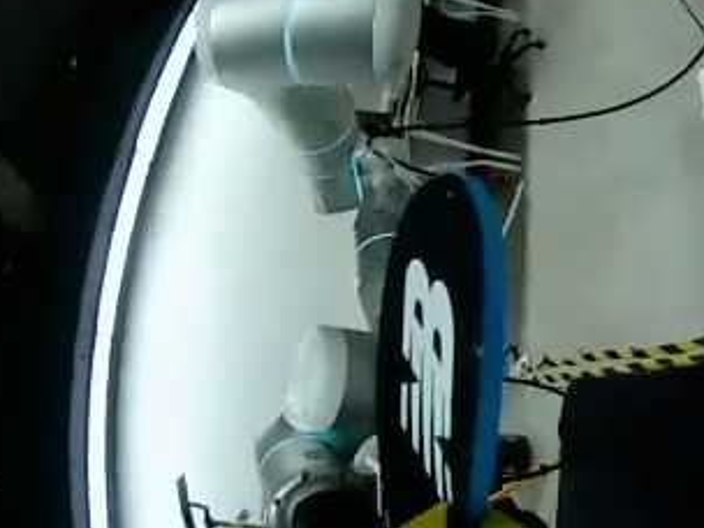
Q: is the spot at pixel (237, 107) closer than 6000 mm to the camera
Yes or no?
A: Yes.
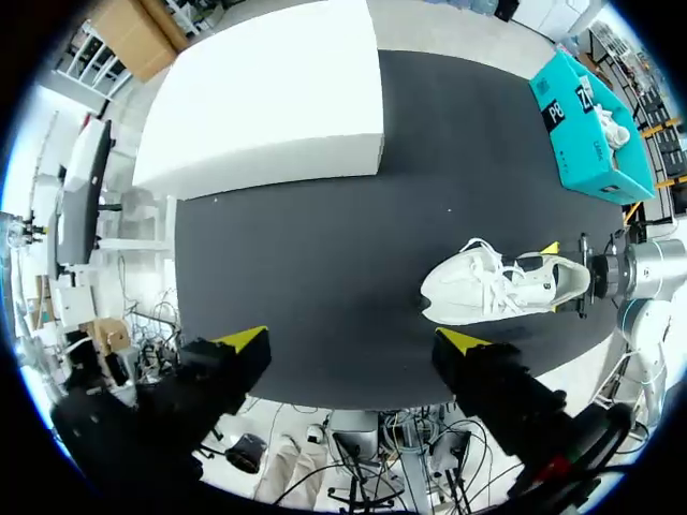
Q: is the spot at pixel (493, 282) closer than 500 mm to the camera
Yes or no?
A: Yes.
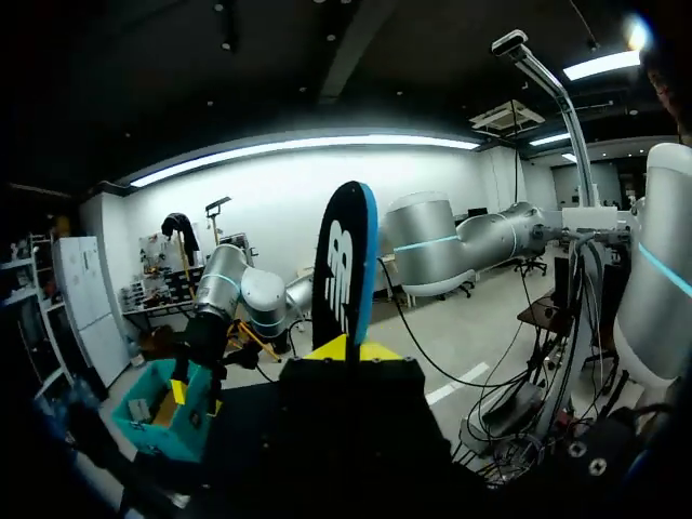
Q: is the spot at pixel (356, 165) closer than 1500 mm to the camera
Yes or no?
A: No.
